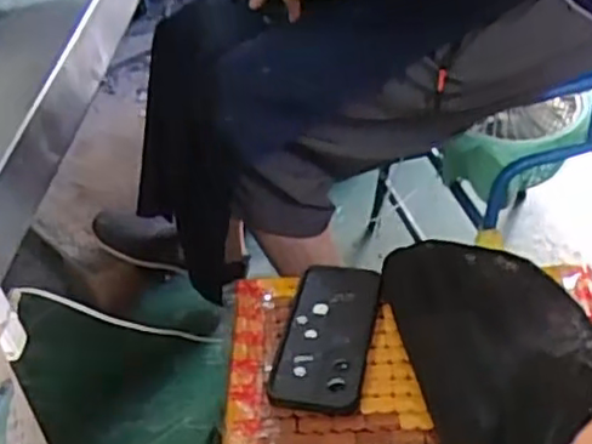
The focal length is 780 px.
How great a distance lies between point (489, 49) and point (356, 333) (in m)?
0.375

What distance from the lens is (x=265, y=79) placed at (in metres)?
0.903

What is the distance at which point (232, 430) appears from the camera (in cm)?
64.0

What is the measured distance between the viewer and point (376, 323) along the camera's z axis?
2.350 feet

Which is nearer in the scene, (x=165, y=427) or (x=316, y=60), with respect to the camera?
(x=316, y=60)

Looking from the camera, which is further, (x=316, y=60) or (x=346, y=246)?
(x=346, y=246)

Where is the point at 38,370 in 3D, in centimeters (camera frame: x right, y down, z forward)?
(-41.0, 23.6, 122.9)

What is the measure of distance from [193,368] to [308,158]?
49.8 centimetres

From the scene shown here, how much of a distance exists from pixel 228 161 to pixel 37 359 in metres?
0.540

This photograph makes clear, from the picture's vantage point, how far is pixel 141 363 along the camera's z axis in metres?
1.283

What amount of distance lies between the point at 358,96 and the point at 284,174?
132 mm

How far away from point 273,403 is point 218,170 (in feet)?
1.219

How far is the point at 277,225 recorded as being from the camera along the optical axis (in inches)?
39.93

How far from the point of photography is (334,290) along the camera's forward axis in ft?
2.427

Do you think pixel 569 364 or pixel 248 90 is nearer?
pixel 569 364

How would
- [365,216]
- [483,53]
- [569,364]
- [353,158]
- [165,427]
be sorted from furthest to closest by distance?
[365,216]
[165,427]
[353,158]
[483,53]
[569,364]

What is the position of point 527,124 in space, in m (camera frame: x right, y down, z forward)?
(0.359, -0.152, 1.222)

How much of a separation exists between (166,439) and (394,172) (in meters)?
0.570

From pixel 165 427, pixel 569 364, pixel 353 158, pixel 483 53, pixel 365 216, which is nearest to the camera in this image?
pixel 569 364

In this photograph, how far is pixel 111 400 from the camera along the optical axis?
1.230m

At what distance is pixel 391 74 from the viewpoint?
35.29 inches

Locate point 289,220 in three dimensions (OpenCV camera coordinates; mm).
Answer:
(-9, -2, 1016)

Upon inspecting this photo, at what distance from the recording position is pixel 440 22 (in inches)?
33.58
